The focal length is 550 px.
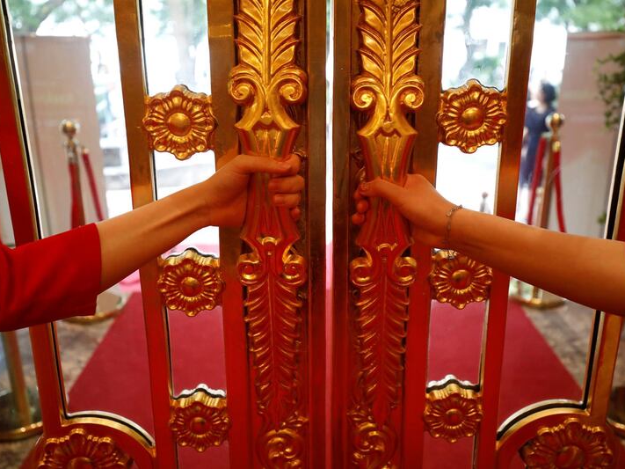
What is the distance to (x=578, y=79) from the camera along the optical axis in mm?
3076

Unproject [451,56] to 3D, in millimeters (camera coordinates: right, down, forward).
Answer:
(216, -277, 852)

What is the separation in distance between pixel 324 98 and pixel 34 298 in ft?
1.69

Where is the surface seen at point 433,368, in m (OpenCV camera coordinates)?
(0.23, 0.26, 1.06)

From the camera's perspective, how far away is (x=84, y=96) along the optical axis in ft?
9.06

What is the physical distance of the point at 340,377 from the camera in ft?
3.26

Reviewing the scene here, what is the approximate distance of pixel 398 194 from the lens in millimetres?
848

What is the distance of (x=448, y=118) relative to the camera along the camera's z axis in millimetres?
852

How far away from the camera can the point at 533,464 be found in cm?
105

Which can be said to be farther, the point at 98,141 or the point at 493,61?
the point at 98,141

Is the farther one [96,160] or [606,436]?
[96,160]

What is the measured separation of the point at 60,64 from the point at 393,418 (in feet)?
7.67

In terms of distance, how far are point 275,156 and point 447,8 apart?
35 cm

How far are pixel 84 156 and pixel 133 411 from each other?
1.86 m

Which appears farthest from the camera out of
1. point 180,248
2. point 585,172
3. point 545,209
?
point 585,172

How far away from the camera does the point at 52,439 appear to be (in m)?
1.02

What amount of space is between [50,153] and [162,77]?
2.41 meters

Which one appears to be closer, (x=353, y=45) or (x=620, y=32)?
(x=353, y=45)

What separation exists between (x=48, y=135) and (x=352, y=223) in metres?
2.58

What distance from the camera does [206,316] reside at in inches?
41.7

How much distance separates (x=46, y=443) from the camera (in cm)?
103

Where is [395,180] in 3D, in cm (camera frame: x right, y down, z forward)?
(13, -8, 86)

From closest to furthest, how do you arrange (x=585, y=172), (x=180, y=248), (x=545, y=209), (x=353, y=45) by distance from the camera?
(x=353, y=45) → (x=180, y=248) → (x=545, y=209) → (x=585, y=172)
